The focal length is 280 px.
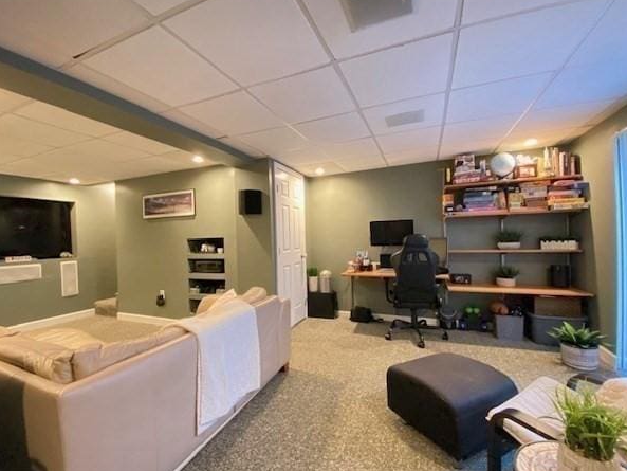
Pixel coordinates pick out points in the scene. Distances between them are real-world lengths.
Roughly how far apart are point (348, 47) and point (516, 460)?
205 cm

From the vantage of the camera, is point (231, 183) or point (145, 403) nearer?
point (145, 403)

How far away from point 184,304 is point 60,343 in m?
2.00

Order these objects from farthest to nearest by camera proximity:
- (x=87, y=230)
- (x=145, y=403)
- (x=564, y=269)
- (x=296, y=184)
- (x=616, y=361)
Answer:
(x=87, y=230) > (x=296, y=184) > (x=564, y=269) > (x=616, y=361) > (x=145, y=403)

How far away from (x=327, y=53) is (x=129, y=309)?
512 centimetres

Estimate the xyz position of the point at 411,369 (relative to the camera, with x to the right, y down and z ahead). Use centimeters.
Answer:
(67, 92, 192)

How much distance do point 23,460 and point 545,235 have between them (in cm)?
497

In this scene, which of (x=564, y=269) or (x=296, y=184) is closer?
(x=564, y=269)

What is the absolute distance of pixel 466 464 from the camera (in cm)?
160

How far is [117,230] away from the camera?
16.3ft

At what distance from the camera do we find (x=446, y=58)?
1.74 meters

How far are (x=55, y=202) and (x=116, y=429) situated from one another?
5499 millimetres

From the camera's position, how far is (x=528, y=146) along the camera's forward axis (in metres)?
3.57

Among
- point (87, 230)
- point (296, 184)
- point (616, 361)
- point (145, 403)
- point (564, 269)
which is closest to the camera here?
point (145, 403)

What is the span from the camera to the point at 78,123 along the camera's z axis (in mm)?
2598

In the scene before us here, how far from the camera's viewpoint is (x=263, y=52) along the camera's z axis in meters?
1.65

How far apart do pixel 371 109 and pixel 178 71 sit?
1485 millimetres

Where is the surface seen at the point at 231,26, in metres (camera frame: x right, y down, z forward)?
(-0.41, -1.04, 1.45)

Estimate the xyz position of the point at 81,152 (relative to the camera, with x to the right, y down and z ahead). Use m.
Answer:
(-2.76, -0.98, 3.45)

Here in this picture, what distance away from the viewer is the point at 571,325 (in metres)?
3.06

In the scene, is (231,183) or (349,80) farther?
(231,183)

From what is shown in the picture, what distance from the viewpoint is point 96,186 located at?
5537 millimetres

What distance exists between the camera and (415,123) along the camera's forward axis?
274 centimetres
